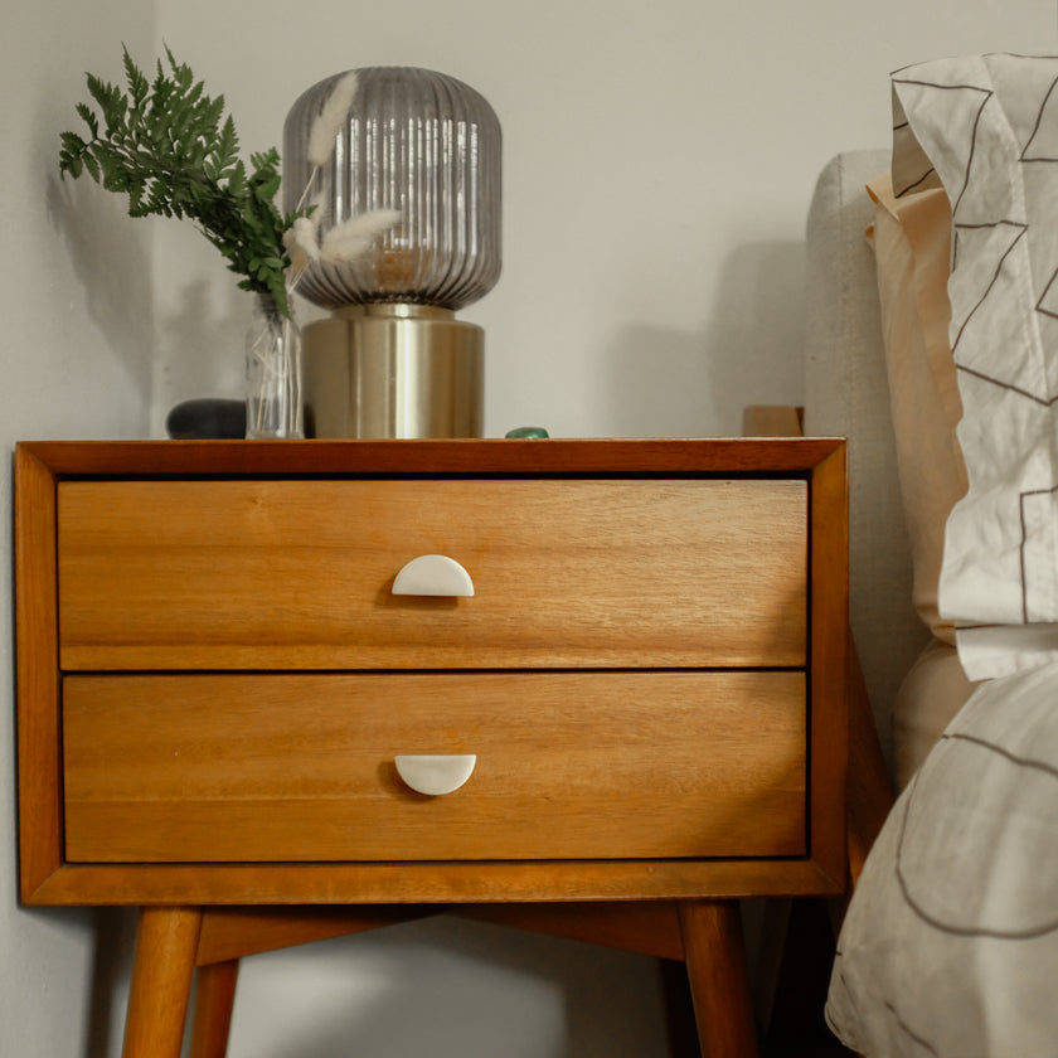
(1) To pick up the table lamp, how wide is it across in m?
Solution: roughly 0.137 m
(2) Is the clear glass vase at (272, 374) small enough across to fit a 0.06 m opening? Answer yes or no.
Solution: yes
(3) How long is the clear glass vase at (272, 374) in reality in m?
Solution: roughly 0.099 m
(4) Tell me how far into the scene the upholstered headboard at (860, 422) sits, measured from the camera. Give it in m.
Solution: roughly 1.045 m
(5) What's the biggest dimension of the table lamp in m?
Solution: roughly 0.274 m
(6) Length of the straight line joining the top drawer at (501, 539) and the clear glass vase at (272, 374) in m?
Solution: roughly 0.239 m
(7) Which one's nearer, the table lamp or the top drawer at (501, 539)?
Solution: the top drawer
